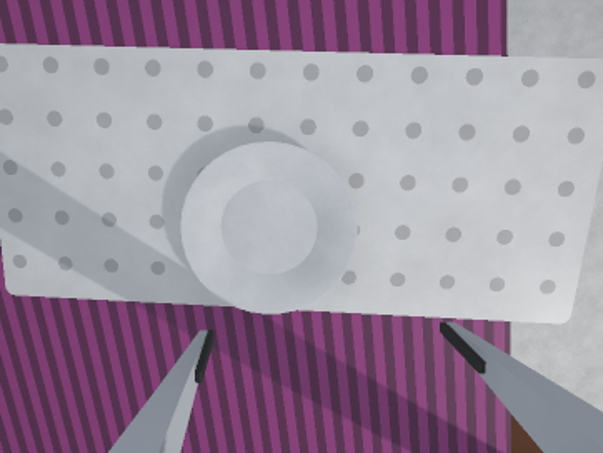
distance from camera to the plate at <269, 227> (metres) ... 0.356
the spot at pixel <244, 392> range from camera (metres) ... 0.402
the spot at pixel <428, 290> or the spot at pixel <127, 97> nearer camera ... spot at pixel <127, 97>
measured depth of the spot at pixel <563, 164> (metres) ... 0.360
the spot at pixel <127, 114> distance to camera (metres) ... 0.327
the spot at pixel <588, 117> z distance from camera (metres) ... 0.351
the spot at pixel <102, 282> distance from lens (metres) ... 0.365
